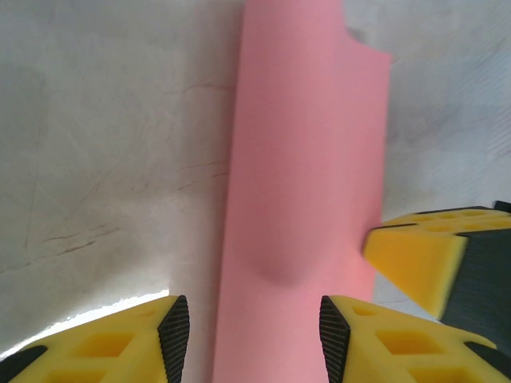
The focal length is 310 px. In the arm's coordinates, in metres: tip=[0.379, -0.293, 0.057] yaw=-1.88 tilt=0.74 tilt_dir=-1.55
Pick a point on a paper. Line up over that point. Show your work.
Paper: at (303, 176)
Spot straight below the gripper: (191, 269)
Error right in the picture ≈ 0.052 m
Error up in the picture ≈ 0.030 m
Picture right, in the arm's axes = (cos(yaw), sin(yaw)) = (cos(-1.88), sin(-1.88)) = (-0.304, -0.953)
Picture up, in the arm's axes = (-sin(yaw), cos(yaw)) = (0.953, -0.304)
Move = error right × picture right + error up × picture up = 0.052 × (-0.304, -0.953) + 0.030 × (0.953, -0.304) = (0.013, -0.059) m
Target = tip + move = (0.379, -0.293) + (0.013, -0.059) = (0.392, -0.352) m
Length of the move = √(0.013² + (-0.059)²) = 0.060 m
Already lined up (within 0.02 m)? 0.060 ≥ 0.02, so no
